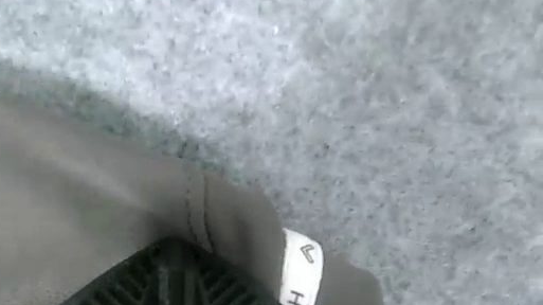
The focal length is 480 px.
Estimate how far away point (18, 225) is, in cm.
12.0
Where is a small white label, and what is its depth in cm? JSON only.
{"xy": [297, 275], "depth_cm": 12.6}
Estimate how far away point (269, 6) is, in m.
0.116
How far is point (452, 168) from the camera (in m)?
0.130
